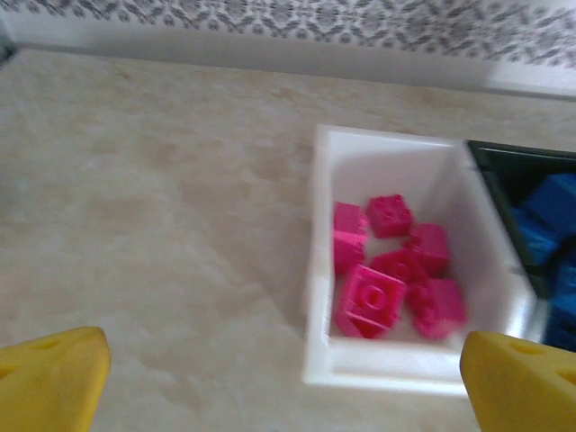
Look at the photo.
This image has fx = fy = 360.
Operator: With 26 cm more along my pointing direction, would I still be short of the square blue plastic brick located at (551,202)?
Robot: no
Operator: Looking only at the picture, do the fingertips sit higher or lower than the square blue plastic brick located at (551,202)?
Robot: lower
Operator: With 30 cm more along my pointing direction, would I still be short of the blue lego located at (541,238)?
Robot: no
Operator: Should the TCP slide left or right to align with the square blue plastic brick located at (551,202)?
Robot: right
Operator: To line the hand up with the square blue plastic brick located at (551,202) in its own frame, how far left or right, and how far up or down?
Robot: right by 21.1 cm, down by 3.9 cm
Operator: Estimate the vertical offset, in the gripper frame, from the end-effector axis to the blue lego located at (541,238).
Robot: down by 5.7 cm
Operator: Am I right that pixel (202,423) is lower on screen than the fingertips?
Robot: yes
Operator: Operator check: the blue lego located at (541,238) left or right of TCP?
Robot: right
